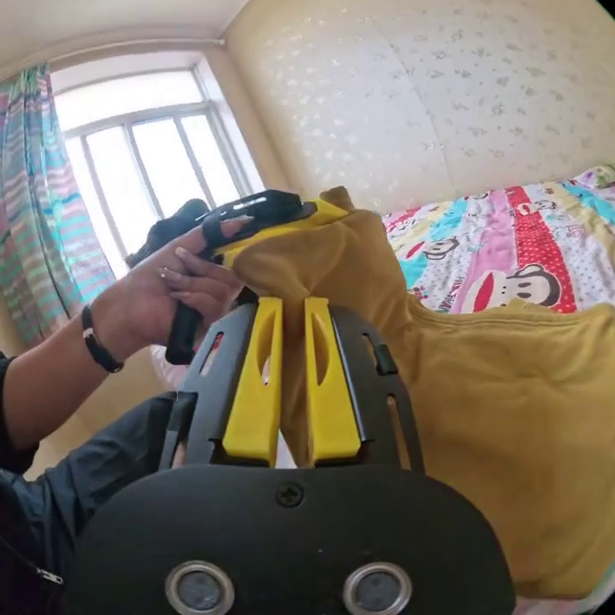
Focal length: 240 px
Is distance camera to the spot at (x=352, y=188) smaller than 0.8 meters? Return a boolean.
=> False
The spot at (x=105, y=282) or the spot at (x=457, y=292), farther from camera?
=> The spot at (x=105, y=282).
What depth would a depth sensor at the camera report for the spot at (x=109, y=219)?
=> ~1.338 meters.
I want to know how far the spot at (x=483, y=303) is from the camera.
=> ~0.373 meters.
